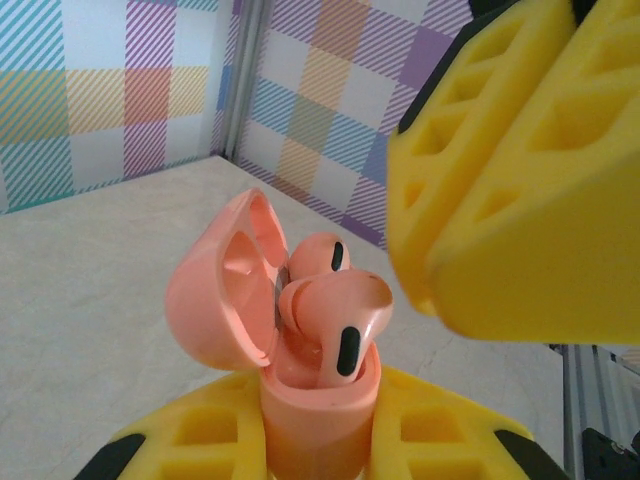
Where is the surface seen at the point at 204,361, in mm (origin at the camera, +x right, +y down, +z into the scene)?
(-18, 19, 63)

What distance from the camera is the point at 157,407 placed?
35.2 centimetres

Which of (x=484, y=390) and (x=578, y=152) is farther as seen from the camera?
(x=484, y=390)

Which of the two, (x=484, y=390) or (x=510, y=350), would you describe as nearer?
(x=484, y=390)

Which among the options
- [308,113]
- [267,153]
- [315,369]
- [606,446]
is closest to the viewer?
[315,369]

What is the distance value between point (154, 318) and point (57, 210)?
0.232 metres

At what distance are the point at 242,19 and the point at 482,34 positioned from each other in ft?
2.431

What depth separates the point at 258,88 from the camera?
78.4cm

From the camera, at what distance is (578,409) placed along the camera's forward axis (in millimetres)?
509

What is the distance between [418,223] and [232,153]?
0.835m

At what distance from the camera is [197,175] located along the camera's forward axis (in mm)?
713

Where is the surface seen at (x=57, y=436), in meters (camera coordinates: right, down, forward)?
(-0.205, 0.156, 0.310)

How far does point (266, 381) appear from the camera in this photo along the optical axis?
0.208 feet

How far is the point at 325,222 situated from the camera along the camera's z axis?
0.708m

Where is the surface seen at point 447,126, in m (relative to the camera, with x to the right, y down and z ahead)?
(0.026, -0.022, 0.076)

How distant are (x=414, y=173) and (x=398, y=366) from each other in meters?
0.447

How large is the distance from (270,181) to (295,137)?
11.8 centimetres

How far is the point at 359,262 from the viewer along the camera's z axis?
0.640 meters

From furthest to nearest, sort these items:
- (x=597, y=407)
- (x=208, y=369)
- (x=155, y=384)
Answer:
(x=597, y=407), (x=208, y=369), (x=155, y=384)

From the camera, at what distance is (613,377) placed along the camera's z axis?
0.585 meters

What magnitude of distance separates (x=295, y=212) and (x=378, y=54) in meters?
0.302

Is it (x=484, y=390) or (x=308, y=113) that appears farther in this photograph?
(x=308, y=113)

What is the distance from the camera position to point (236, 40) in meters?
0.730
